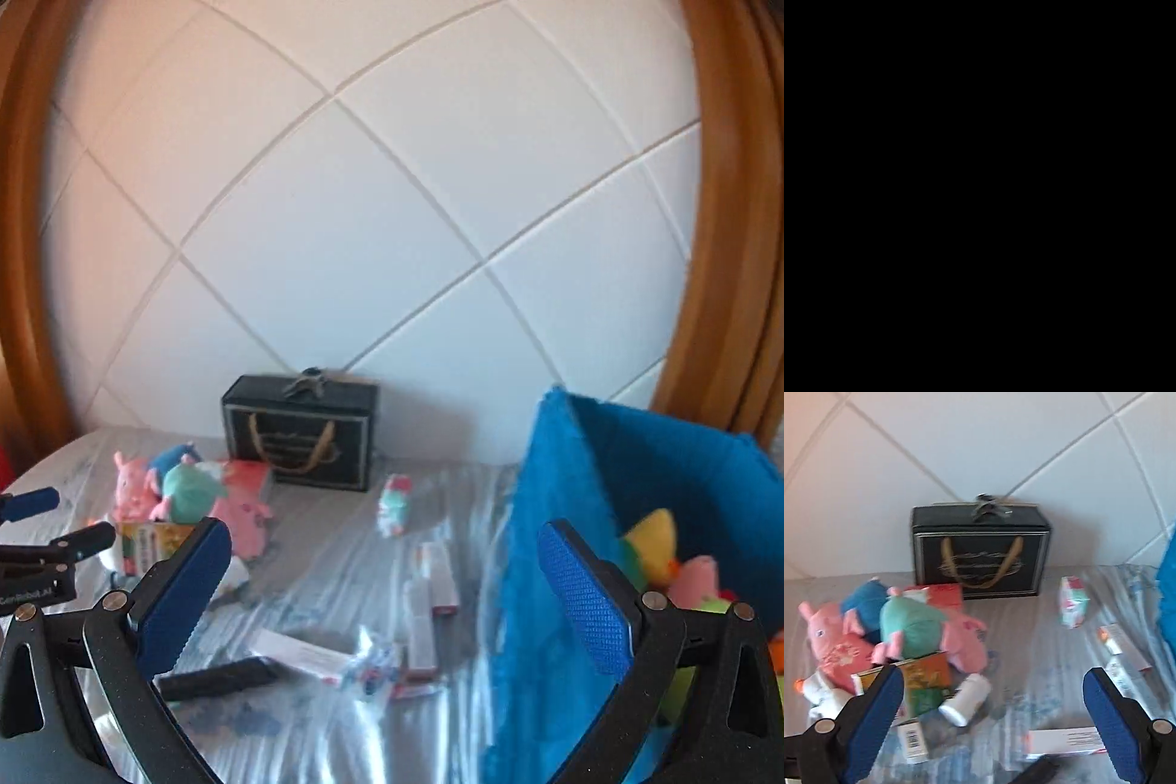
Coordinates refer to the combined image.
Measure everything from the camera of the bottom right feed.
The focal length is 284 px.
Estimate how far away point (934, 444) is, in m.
0.554
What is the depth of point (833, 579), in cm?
68.4
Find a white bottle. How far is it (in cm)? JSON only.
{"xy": [967, 699], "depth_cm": 40.6}
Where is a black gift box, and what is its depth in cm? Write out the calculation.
Position in the image: (981, 550)
Edge pixels: (912, 550), (1049, 544)
Apparent size = √((1049 - 912)² + (550 - 544)²) = 137 px
Actual size ≈ 28.7 cm
Distance = focal length · actual size / apparent size = 284 · 28.7 / 137 = 59.5 cm
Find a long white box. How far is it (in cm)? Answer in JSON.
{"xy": [1065, 741], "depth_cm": 37.4}
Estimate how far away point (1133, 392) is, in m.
0.502
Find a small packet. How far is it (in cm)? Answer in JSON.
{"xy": [1072, 601], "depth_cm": 57.3}
